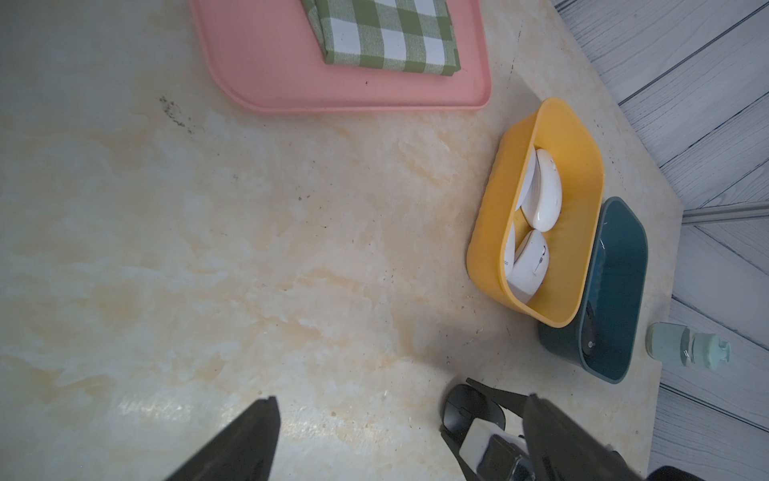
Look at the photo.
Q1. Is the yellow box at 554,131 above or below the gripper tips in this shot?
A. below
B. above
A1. B

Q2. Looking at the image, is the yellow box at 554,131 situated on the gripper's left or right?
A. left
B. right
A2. B

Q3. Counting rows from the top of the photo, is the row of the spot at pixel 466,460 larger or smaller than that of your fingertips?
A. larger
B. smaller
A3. A

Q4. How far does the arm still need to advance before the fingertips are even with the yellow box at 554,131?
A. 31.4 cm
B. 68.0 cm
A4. A

